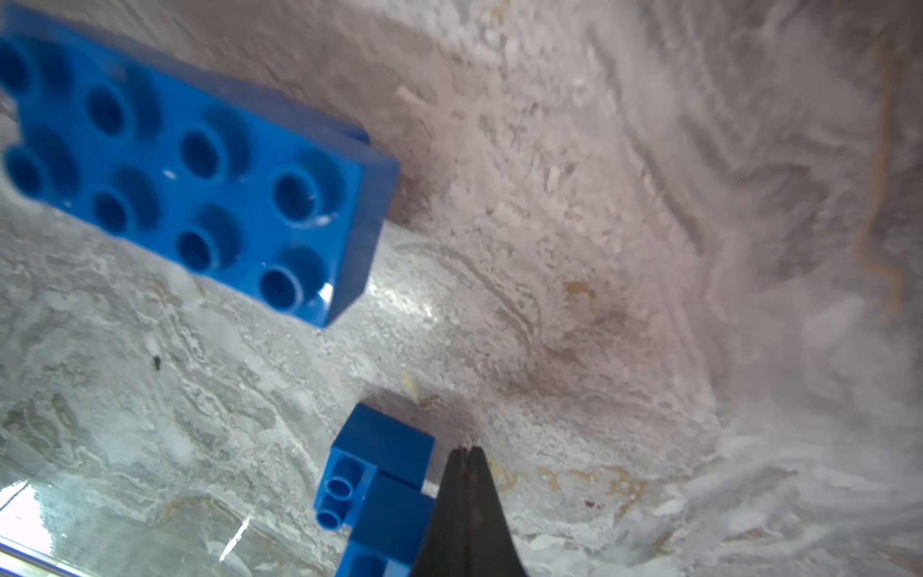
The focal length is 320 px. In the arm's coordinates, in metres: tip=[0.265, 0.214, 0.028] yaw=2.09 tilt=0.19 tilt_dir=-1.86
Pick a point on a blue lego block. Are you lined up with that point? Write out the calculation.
Blue lego block: at (376, 445)
Where the gripper would land: (471, 415)
Gap right in the image ≈ -0.031 m
Gap up in the image ≈ -0.005 m
Image right, in the arm's axes = (cos(yaw), sin(yaw)) = (cos(2.09), sin(2.09)) = (-0.496, 0.868)
Image up, in the arm's axes = (-sin(yaw), cos(yaw)) = (-0.868, -0.496)
Move = gap right × image right + gap up × image up = -0.031 × (-0.496, 0.868) + (-0.005) × (-0.868, -0.496) = (0.020, -0.024) m
New position = tip + move = (0.265, 0.214) + (0.020, -0.024) = (0.285, 0.190) m
Length of the move = √(0.020² + (-0.024)²) = 0.031 m
Lined up (within 0.02 m)? 0.031 ≥ 0.02, so no
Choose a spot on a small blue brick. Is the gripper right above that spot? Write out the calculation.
Small blue brick: at (389, 532)
Where the gripper would land: (471, 415)
Gap right in the image ≈ -0.019 m
Gap up in the image ≈ -0.013 m
Image right, in the arm's axes = (cos(yaw), sin(yaw)) = (cos(2.09), sin(2.09)) = (-0.496, 0.868)
Image up, in the arm's axes = (-sin(yaw), cos(yaw)) = (-0.868, -0.496)
Move = gap right × image right + gap up × image up = -0.019 × (-0.496, 0.868) + (-0.013) × (-0.868, -0.496) = (0.021, -0.010) m
New position = tip + move = (0.265, 0.214) + (0.021, -0.010) = (0.286, 0.204) m
Length of the move = √(0.021² + (-0.010)²) = 0.023 m
Lined up (within 0.02 m)? 0.023 ≥ 0.02, so no
